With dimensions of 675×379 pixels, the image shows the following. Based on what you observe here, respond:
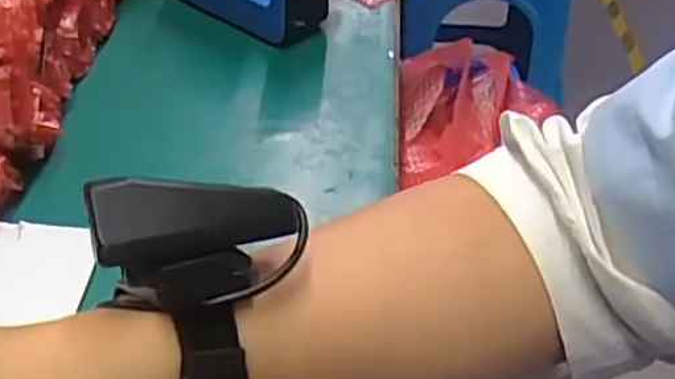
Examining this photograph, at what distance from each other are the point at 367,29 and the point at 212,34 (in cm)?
11.6

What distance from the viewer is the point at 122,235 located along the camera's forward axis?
0.24 m

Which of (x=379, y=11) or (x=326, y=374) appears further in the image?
(x=379, y=11)

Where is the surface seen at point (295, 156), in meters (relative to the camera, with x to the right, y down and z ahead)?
(-0.026, -0.019, 0.445)

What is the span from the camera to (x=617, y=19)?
208.6 centimetres

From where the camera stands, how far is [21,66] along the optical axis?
38.7 cm

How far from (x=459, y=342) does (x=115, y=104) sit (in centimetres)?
28.1

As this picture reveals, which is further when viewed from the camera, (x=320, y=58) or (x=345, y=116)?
(x=320, y=58)

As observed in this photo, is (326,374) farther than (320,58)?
No

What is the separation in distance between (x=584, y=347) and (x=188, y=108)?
0.917 ft

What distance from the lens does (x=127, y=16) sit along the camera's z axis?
0.57m

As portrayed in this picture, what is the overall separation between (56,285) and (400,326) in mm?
170

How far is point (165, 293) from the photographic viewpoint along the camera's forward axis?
25.0 cm

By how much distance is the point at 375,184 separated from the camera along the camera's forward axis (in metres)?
0.44

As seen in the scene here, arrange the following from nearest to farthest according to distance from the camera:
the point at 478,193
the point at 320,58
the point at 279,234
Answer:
the point at 279,234
the point at 478,193
the point at 320,58

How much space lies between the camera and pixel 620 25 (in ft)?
6.80

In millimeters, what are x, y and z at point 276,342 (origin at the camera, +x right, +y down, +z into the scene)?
(-22, 55, 269)

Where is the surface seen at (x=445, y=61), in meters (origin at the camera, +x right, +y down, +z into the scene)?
(0.171, -0.205, 1.248)

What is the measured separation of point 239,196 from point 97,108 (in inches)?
9.57

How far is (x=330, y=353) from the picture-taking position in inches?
11.01

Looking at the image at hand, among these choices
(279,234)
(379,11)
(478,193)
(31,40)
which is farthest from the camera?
(379,11)

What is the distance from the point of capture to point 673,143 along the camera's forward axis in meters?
0.29

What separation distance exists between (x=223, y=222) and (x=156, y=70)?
0.28 meters
